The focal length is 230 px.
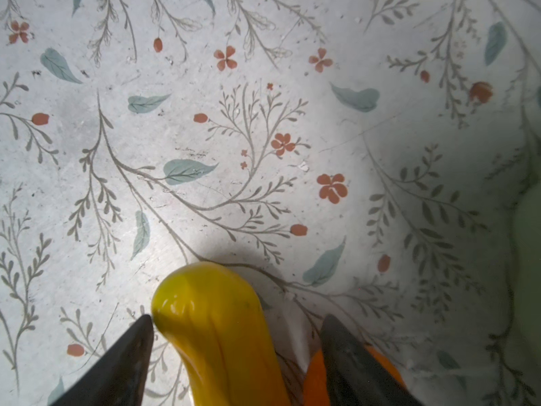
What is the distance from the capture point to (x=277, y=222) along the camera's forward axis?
132mm

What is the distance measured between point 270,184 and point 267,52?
7.2 cm

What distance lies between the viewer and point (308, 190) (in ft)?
0.437

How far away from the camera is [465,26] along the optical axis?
0.141 m

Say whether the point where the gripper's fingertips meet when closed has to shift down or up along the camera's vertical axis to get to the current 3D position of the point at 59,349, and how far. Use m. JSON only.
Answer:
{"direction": "down", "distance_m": 0.034}

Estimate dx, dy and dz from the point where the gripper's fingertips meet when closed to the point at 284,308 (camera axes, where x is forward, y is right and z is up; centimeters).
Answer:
(3.8, 2.2, -0.7)

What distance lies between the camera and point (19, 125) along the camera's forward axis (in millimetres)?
119

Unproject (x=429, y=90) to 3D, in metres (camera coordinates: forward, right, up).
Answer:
(0.139, 0.086, 0.058)

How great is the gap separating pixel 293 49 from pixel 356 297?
13.6cm

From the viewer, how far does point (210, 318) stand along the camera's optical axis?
0.086m

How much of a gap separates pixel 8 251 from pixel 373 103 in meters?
0.232

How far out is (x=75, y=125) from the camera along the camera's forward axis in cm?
12.2

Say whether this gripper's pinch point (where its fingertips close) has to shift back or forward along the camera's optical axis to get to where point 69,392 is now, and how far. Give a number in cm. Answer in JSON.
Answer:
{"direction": "back", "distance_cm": 4.1}

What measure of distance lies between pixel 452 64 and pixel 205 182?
0.150 meters

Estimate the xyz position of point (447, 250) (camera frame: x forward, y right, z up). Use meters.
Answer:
(0.139, 0.094, -0.024)

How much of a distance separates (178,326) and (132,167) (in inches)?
3.51

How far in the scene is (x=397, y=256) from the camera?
0.137 metres

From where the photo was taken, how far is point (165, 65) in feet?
0.415

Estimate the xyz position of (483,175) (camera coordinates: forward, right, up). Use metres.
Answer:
(0.140, 0.112, 0.014)

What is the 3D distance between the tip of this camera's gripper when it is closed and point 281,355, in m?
0.053

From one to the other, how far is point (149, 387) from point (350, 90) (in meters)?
0.197

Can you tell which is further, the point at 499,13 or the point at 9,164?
the point at 499,13

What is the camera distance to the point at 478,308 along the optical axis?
0.459 ft
